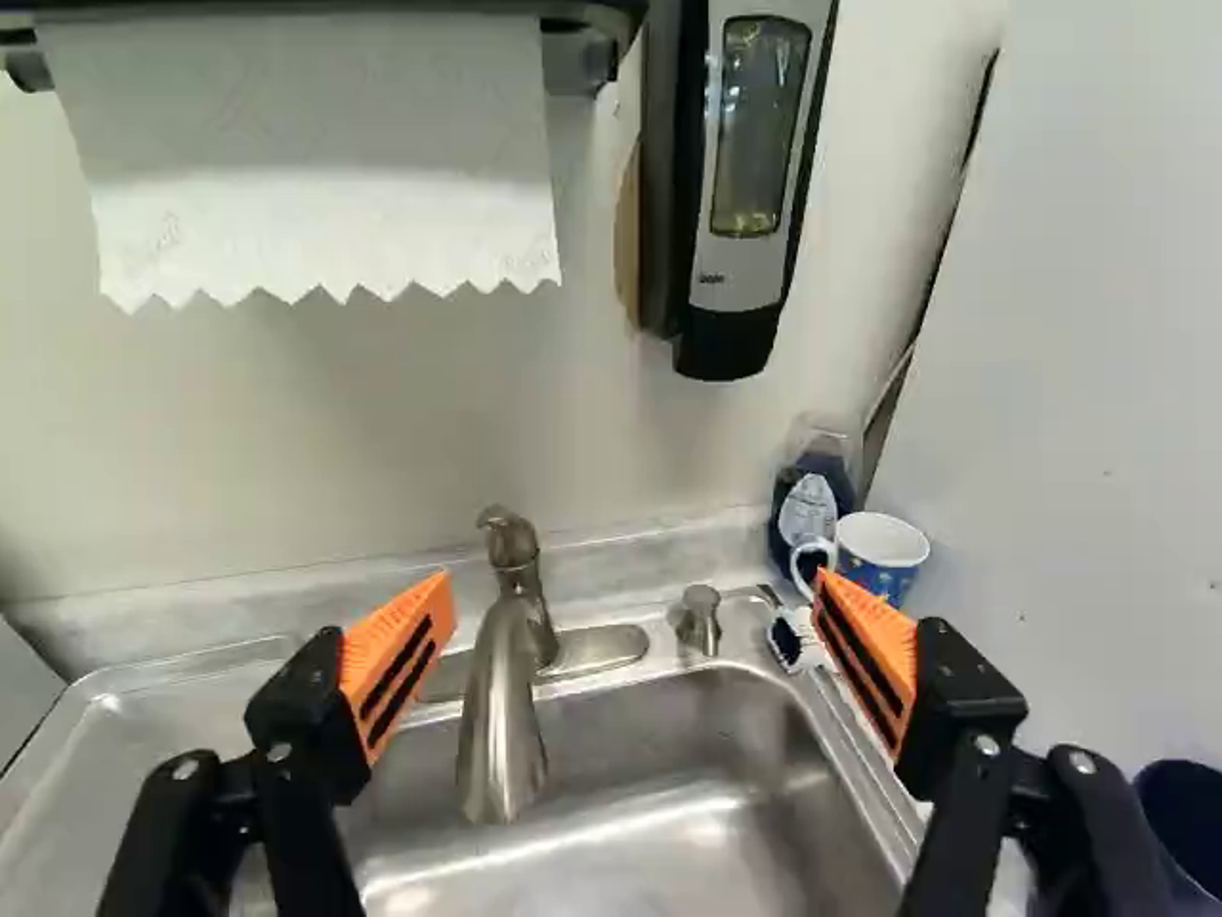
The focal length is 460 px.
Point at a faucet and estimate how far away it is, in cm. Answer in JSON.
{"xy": [503, 755], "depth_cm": 25.2}
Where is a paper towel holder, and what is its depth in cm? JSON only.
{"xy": [587, 33], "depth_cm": 20.8}
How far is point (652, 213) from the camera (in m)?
0.370
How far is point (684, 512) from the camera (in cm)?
59.8
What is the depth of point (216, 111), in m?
0.178
